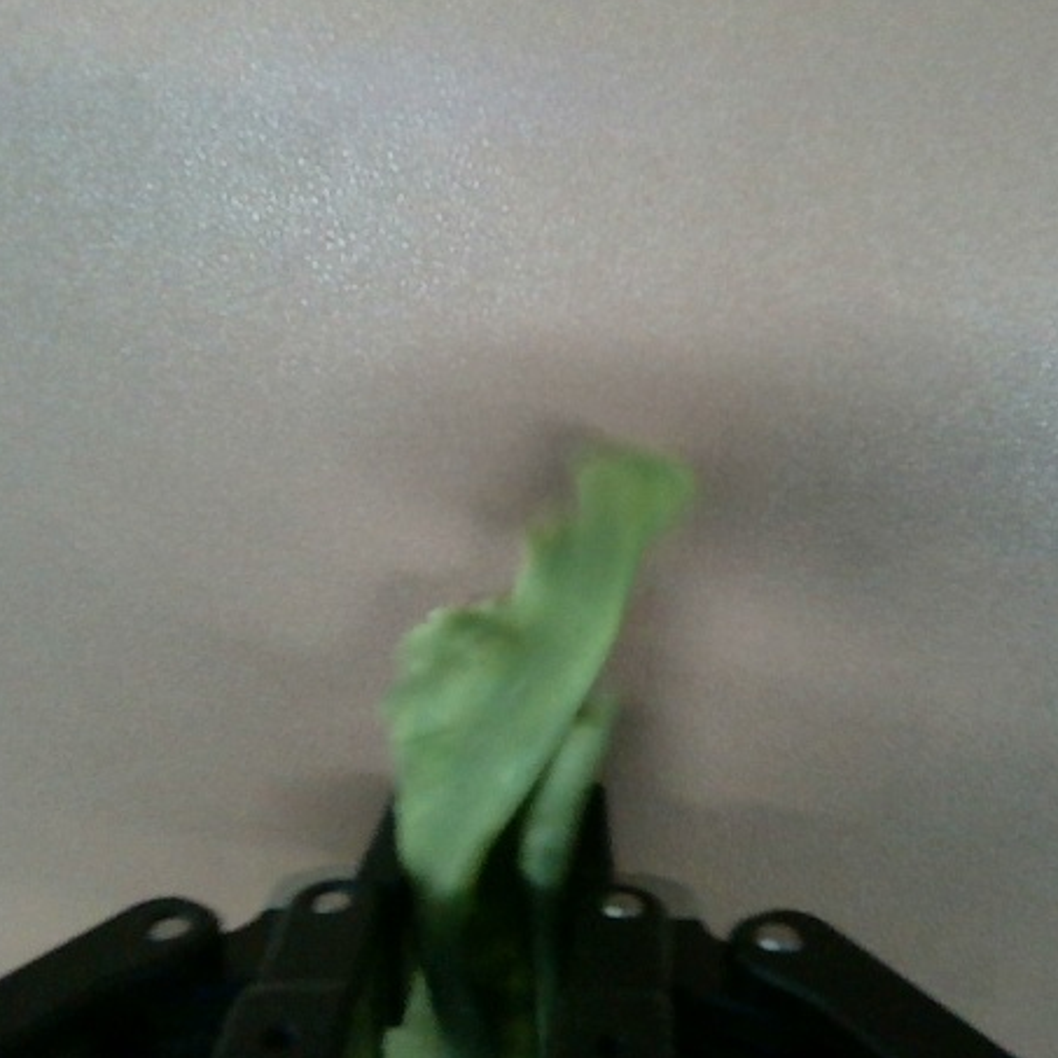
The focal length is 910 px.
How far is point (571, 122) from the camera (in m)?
0.133
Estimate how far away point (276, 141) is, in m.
0.137
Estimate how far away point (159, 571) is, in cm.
15.5
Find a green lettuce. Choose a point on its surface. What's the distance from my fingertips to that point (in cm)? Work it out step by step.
Where the fingertips would meet: at (494, 863), depth ≈ 16.4 cm
Green lettuce: at (493, 708), depth ≈ 13.0 cm
Forward = object depth - fingertip depth = 13.0 - 16.4 = -3.4 cm
Right of the fingertips ≈ 0.2 cm
Down from the fingertips ≈ -3.5 cm
Total distance = sqrt(forward^2 + right^2 + down^2) = sqrt((-3.4)^2 + 0.2^2 + (-3.5)^2) = 4.9 cm
